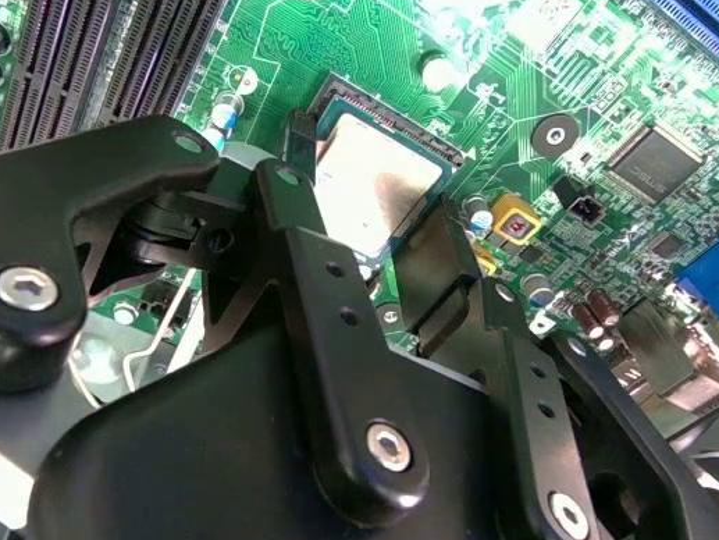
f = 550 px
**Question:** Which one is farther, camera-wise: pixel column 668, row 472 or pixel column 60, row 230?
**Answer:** pixel column 668, row 472

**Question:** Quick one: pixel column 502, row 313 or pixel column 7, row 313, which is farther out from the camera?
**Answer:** pixel column 502, row 313

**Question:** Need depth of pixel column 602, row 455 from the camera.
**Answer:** roughly 4.4 inches

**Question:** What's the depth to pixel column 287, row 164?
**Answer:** roughly 4.7 inches

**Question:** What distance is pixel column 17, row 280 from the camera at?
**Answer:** roughly 2.5 inches

